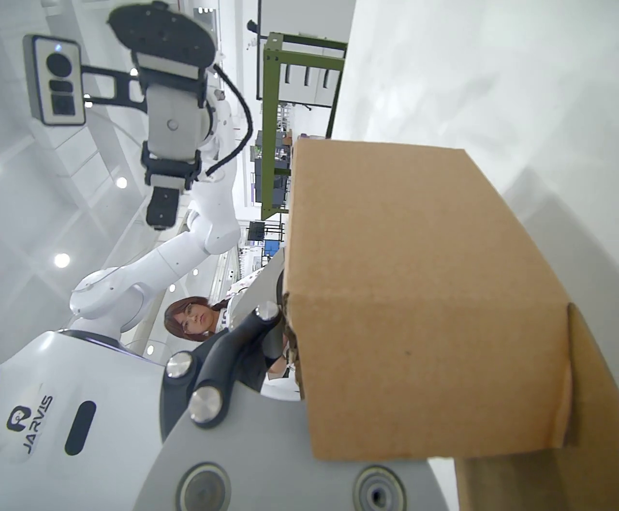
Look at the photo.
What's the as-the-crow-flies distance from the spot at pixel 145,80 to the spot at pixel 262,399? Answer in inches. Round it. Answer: 8 in
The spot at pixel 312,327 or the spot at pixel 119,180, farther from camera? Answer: the spot at pixel 119,180
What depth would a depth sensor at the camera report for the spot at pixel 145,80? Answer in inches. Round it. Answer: 6 in
